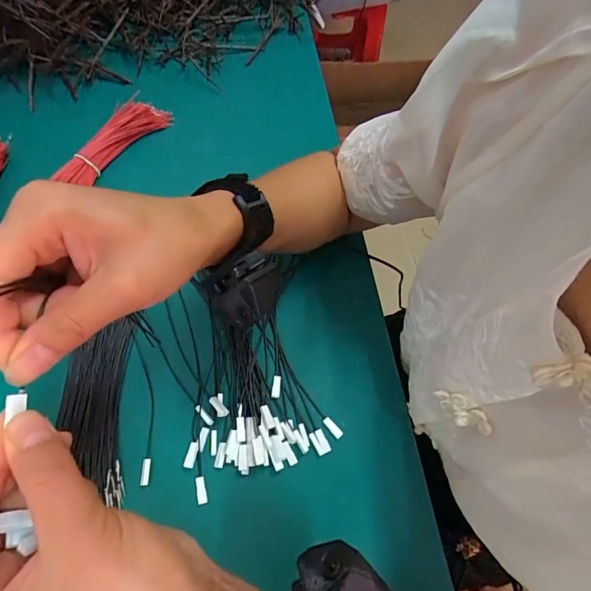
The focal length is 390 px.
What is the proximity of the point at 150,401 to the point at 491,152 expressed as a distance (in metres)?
0.317

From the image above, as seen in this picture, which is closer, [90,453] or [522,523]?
[522,523]

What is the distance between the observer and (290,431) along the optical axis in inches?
13.27

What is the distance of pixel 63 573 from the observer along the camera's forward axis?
13.9 cm

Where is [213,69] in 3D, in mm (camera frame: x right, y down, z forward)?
(-125, -344, 578)

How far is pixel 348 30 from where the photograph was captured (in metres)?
1.857

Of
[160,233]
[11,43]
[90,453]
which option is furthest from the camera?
[11,43]

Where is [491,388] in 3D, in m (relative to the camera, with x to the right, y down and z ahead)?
(0.124, 0.059, 0.253)

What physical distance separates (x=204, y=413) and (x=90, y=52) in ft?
1.655

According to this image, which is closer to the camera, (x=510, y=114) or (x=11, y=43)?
(x=510, y=114)

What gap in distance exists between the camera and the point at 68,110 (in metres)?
0.544

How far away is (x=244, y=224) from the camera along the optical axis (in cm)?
24.5

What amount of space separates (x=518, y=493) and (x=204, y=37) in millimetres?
687

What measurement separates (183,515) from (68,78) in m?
0.559

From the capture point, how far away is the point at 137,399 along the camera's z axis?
0.337m

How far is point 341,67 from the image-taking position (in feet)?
4.464

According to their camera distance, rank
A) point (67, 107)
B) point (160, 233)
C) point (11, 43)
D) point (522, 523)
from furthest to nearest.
1. point (67, 107)
2. point (11, 43)
3. point (522, 523)
4. point (160, 233)

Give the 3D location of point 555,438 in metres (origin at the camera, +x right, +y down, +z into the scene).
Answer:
(0.151, 0.083, 0.234)

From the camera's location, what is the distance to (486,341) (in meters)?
0.243

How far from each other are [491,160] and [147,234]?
197 millimetres

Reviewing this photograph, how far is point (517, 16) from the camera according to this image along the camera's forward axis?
21.6cm

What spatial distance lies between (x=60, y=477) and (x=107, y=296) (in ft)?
0.238
